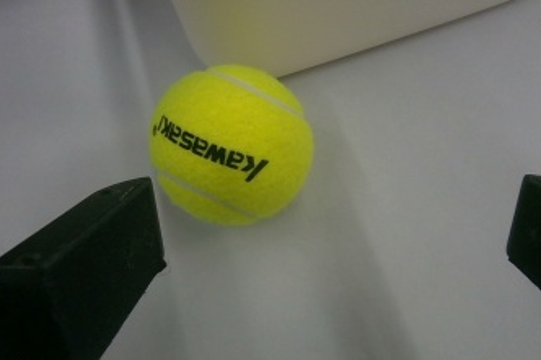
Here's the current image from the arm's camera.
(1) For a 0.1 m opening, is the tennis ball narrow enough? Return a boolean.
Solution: true
